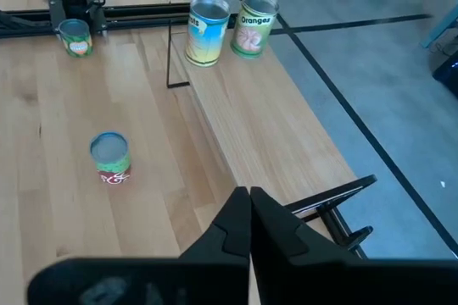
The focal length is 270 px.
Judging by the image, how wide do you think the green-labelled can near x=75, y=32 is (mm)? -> 63
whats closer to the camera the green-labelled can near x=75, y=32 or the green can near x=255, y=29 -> green can
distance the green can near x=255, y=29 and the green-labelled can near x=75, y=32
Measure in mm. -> 419
